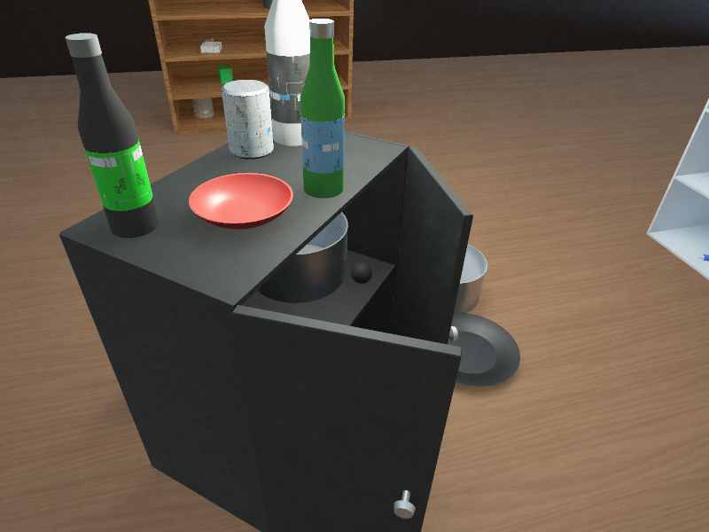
the ball at pixel (x=362, y=272) minus the can at pixel (x=248, y=118) depth (millimetres): 181
the plate at pixel (x=484, y=351) minus the bottle at pixel (x=323, y=116) depth (millimetres): 563
the point at (x=217, y=107) minus the point at (x=252, y=498) depth (millimetres): 1682
